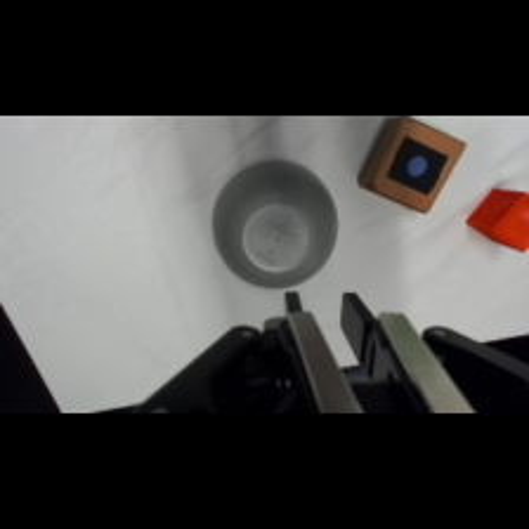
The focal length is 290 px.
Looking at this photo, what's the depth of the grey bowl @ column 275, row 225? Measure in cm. about 33.7 centimeters
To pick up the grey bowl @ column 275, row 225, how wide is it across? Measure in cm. about 16.1 centimeters
